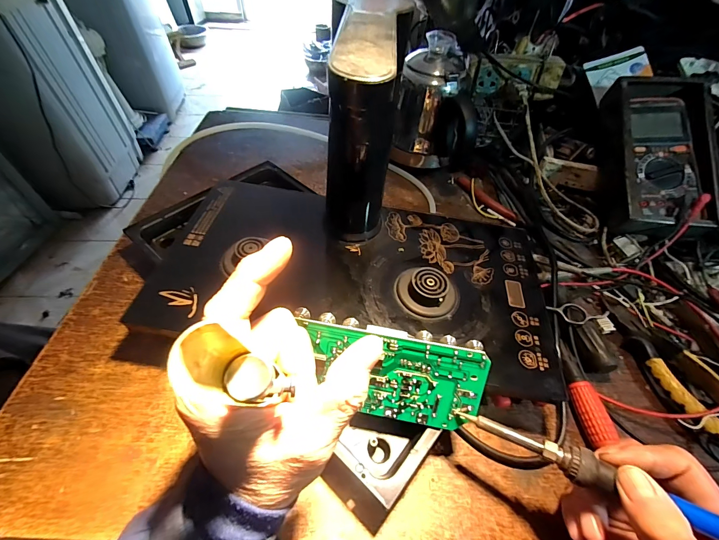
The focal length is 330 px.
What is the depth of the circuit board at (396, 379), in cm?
25.6
